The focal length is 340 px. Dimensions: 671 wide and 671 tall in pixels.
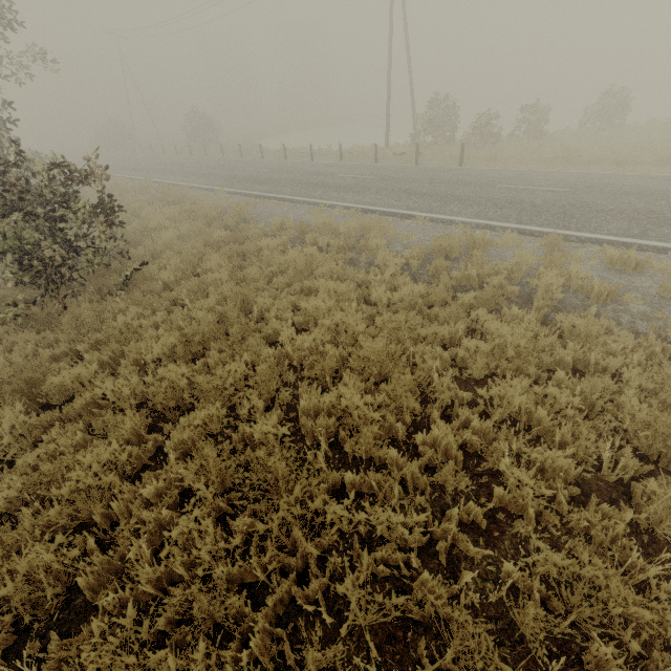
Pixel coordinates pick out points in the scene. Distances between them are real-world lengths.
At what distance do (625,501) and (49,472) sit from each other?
603 centimetres

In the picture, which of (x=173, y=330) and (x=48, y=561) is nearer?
(x=48, y=561)

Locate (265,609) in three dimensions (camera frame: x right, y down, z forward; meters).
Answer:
(-0.54, 2.14, 2.62)

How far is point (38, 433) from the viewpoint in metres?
4.54

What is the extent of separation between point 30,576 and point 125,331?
4.04 metres

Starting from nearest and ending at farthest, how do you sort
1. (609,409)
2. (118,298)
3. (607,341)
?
(609,409) → (607,341) → (118,298)

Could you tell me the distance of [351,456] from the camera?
403 centimetres

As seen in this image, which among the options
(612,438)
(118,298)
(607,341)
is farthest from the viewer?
(118,298)

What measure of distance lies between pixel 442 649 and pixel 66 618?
3224 millimetres

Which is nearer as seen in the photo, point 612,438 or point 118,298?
point 612,438

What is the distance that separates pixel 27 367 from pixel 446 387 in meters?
6.57

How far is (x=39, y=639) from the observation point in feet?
9.39

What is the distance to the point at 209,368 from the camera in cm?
566

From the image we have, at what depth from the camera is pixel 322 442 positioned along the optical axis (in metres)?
3.89

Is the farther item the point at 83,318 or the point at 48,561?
the point at 83,318

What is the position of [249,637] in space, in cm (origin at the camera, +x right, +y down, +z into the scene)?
(-71, 248, 275)

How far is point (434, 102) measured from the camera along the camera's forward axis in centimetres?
2039

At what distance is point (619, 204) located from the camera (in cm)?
919

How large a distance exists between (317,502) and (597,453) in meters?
3.04

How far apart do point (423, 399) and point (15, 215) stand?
7757 mm

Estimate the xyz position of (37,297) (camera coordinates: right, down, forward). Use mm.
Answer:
(-6119, -785, 6883)

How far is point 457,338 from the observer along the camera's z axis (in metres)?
5.44

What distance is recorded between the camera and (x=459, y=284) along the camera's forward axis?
6949 mm
